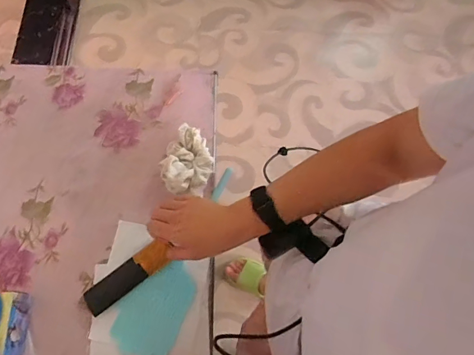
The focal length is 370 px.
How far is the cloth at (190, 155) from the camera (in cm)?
61.2
